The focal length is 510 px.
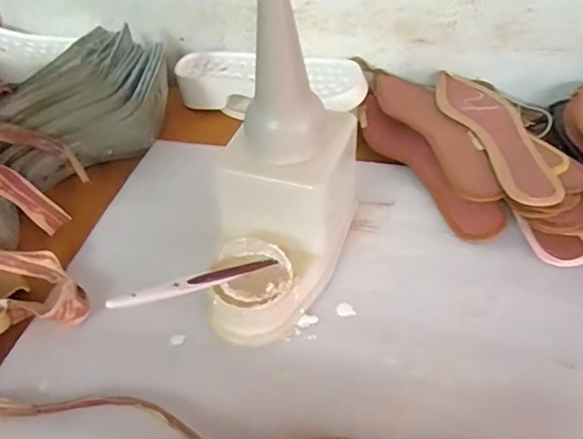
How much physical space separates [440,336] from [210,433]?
0.656 feet

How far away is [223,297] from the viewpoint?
0.409 metres

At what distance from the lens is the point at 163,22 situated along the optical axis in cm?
70.3

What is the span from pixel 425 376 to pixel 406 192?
211mm

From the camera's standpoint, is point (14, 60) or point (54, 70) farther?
point (14, 60)

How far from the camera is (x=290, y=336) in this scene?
1.384 ft

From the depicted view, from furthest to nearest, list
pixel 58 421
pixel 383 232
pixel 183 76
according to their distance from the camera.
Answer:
pixel 183 76
pixel 383 232
pixel 58 421

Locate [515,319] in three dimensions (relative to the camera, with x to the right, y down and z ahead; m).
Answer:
(0.190, 0.085, 0.428)

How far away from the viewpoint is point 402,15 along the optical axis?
2.047 feet

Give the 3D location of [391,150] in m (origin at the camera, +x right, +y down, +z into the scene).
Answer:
(0.116, -0.080, 0.587)

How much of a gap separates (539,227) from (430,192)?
0.110 meters

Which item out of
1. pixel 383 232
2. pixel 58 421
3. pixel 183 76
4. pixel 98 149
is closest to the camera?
pixel 58 421

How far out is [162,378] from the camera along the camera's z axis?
412 mm

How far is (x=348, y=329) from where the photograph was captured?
42.8 centimetres

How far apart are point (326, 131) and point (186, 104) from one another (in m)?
0.310

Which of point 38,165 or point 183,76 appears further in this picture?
point 183,76

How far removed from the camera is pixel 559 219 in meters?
0.469

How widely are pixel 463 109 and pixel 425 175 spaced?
0.100m

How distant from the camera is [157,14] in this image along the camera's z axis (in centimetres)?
69.9

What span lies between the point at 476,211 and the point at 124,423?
1.202 ft

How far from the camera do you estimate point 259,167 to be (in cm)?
42.1

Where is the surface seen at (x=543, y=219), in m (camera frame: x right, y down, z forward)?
(0.237, 0.000, 0.476)
